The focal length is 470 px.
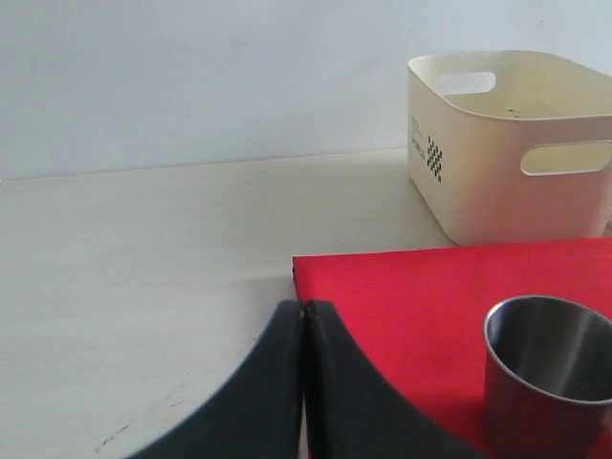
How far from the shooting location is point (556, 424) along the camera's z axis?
0.805ft

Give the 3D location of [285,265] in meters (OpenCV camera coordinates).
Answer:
(-0.019, 0.056, 0.463)

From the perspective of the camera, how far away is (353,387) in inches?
3.04

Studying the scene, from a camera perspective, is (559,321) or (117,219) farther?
(117,219)

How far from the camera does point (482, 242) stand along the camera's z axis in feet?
1.551

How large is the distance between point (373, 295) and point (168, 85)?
39.2 centimetres

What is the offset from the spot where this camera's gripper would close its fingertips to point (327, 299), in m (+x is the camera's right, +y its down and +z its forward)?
(0.018, 0.046, 0.279)

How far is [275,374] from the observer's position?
0.081 metres

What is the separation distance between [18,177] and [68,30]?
0.220 m

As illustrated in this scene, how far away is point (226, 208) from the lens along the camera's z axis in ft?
1.851

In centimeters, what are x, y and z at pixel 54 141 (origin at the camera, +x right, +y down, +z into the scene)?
(-33.2, -9.0, 63.3)

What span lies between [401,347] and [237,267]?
18.2cm

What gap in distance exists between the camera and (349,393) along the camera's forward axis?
0.248ft

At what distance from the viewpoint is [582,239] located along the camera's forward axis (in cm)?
46.1

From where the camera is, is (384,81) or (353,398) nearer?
(353,398)

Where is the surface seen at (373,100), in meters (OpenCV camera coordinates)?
(0.097, -0.151, 0.661)

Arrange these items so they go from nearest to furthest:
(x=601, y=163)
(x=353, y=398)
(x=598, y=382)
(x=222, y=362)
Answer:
(x=353, y=398) → (x=598, y=382) → (x=222, y=362) → (x=601, y=163)

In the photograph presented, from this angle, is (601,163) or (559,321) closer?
(559,321)

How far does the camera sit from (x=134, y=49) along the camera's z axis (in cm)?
58.7

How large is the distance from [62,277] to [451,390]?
0.367 m

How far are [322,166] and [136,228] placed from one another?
0.852ft

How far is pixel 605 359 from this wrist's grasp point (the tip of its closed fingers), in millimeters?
238

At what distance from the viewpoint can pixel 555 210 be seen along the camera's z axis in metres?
0.446

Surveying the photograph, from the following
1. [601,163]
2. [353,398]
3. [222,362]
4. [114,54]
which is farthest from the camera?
[114,54]

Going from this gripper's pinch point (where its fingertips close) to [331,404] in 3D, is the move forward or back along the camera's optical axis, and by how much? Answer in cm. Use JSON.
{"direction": "back", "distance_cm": 4.7}

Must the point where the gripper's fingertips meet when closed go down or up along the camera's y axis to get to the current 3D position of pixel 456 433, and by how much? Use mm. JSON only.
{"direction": "down", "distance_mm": 108}

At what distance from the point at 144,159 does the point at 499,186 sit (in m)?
0.465
